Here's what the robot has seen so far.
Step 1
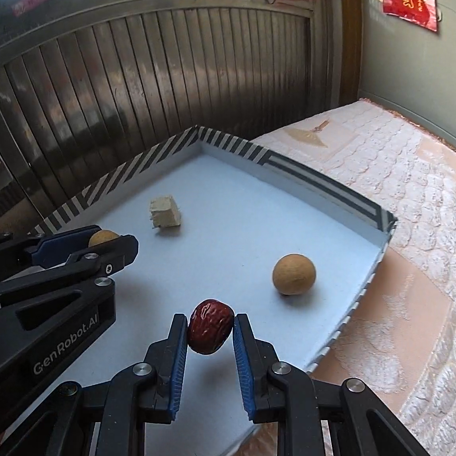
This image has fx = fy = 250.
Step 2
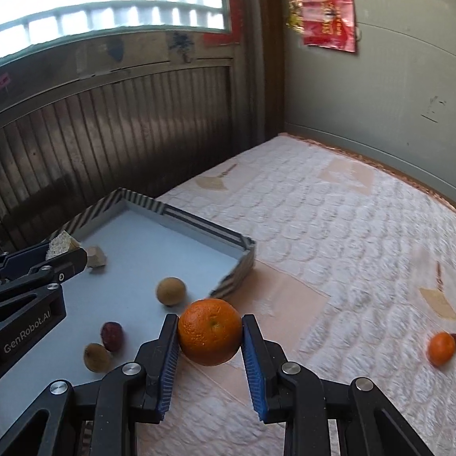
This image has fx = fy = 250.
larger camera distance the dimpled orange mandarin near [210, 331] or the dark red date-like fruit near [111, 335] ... the dark red date-like fruit
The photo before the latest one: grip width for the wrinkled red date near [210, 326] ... 21 mm
